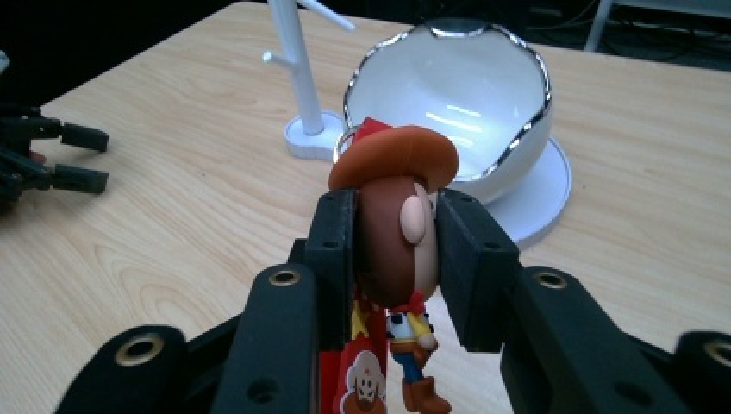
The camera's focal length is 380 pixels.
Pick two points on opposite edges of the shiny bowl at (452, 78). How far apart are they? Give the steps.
Physical span ≈ 13.2 cm
Edges: (374, 46), (543, 147)
Span in pixels = √((543 − 374)² + (147 − 46)²) = 197 px
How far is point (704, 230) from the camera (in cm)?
25.3
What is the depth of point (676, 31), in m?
1.645
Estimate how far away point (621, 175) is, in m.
0.294
